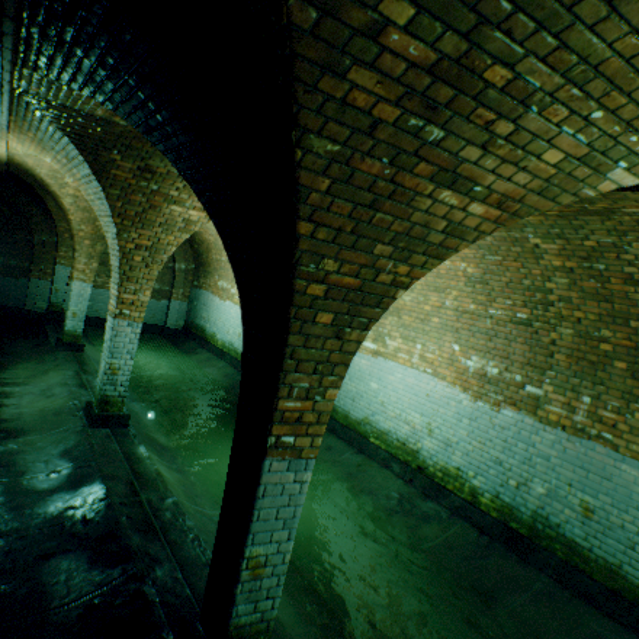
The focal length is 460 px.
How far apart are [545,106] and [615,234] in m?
3.50

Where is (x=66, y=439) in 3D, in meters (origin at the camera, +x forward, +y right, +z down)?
(6.92, -3.98, 1.88)

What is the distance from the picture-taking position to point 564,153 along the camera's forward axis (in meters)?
2.71

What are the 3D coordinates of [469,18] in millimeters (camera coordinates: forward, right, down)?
(1809, 561, -1146)

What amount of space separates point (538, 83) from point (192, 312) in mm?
16480

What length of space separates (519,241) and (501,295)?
1.11 metres

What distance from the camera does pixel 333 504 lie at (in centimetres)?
786

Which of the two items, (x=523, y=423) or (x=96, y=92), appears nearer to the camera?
(x=96, y=92)

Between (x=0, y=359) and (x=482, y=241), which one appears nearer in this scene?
(x=482, y=241)

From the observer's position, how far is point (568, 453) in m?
6.62

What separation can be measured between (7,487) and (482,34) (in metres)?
6.83

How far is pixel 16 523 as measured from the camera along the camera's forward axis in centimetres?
502

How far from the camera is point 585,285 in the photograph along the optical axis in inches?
238

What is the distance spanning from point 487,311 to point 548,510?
9.27 feet

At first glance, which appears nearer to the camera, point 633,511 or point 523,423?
point 633,511

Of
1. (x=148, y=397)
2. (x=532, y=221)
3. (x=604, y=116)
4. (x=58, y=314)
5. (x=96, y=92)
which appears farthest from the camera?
(x=58, y=314)

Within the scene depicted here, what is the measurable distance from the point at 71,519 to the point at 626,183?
6.09m

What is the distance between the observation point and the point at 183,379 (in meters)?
13.1

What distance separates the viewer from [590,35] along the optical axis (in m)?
1.95

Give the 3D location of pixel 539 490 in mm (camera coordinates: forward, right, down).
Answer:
(6858, 2960, 2322)

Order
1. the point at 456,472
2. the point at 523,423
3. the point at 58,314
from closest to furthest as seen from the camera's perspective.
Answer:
the point at 523,423, the point at 456,472, the point at 58,314

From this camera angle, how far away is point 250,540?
331cm

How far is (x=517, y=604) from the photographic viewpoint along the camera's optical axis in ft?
20.2
